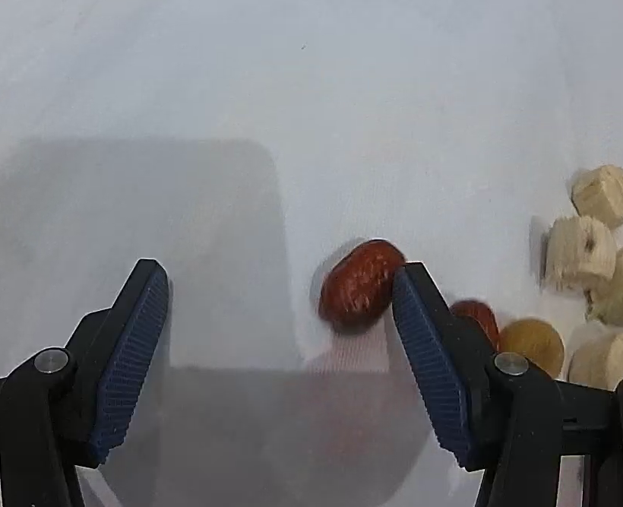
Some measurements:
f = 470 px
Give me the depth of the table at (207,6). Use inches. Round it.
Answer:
6
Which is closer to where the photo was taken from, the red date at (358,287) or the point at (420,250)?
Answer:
red date at (358,287)
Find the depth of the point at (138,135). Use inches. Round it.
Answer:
5
